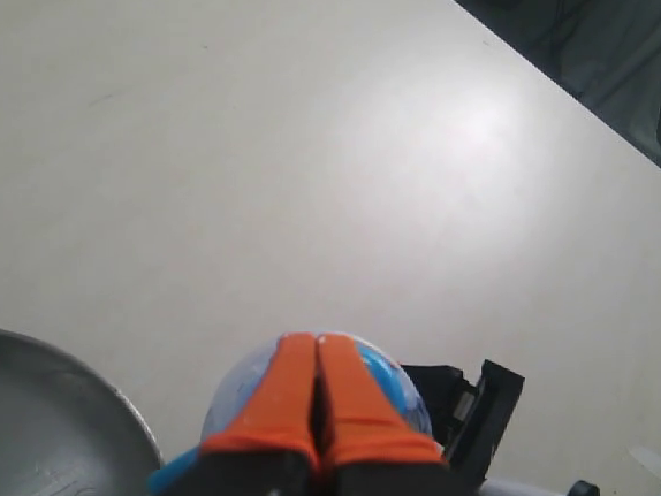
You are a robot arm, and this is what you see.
Please report the distance between the lens and the spot at (x=93, y=259). 35.9 cm
Need depth of the spot at (x=2, y=326) from the camera. 32.2 cm
Give the 3D distance separating the spot at (x=183, y=126) and the spot at (x=471, y=135). 28.1 cm
For this image, determine the depth of the spot at (x=183, y=126). 43.1 cm
Say the depth of the spot at (x=427, y=303). 44.7 cm
How far does the camera sit from the spot at (x=576, y=124)? 63.5 cm
Could you estimate how far the spot at (x=471, y=135) is from the camera? 55.8 cm
Could you work out the distance between the spot at (x=2, y=326) and the spot at (x=427, y=303)? 29.0 cm
